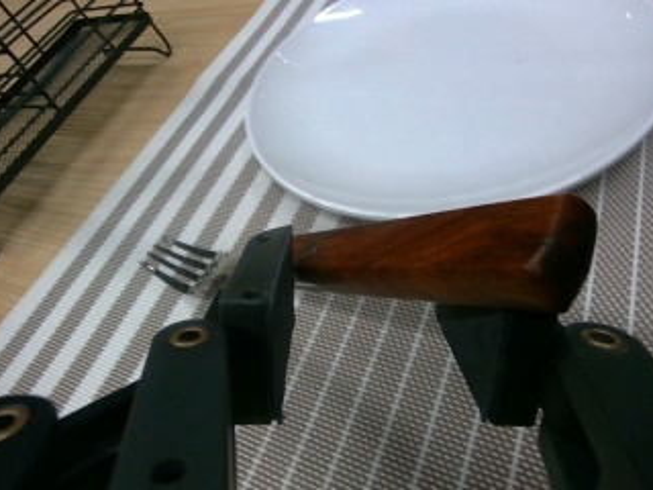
Which is more close to camera, the point at (x=643, y=354) or the point at (x=476, y=54)? Reply in plain English.
Answer: That's the point at (x=643, y=354).
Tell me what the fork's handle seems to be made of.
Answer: Polished wood
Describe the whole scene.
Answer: A dark gripper is at a fork with a brown handle, over a striped grey and white placemat. A white plate sits on the placemat behind the fork. At the upper left, part of a black wire rack stands on a light wood-look surface.
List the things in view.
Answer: A fork, a white plate, a striped placemat, a black wire rack, a wood-look tabletop and the dark gripper are in view.
what is distance of the plate seen at (x=462, y=92) to the camera
Reply in plain English.
Answer: About 0.223 m.
The point at (x=321, y=370) and the point at (x=229, y=333): which is further from the camera? Reply in plain English.
Answer: Farther: the point at (x=321, y=370)
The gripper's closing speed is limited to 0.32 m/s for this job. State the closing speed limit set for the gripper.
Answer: 0.32 m/s
